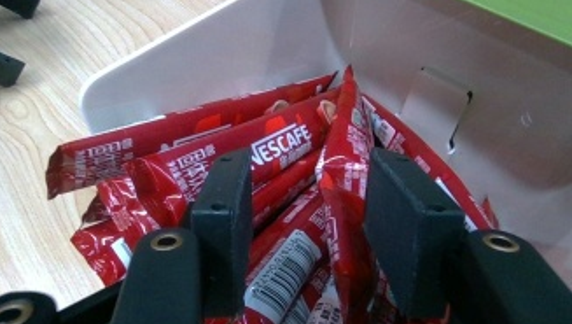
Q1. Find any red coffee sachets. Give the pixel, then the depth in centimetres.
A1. (270, 165), 13.8 cm

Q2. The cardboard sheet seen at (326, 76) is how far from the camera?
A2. cardboard sheet not visible

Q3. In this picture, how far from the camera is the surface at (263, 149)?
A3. 13.7 cm

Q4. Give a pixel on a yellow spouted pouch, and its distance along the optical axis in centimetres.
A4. can't see any yellow spouted pouch

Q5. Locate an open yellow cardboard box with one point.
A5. not in the image

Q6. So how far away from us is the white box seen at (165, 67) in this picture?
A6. 13.4 cm

